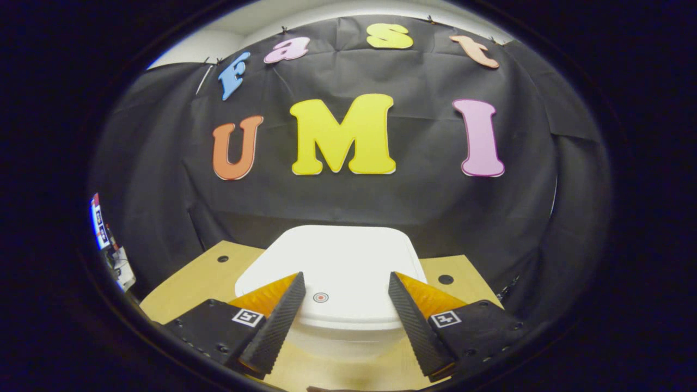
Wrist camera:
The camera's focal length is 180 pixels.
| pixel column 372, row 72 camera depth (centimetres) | 43 |
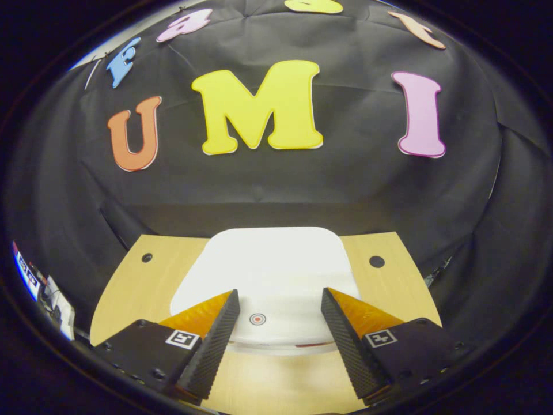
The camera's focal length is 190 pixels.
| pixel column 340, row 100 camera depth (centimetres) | 37 |
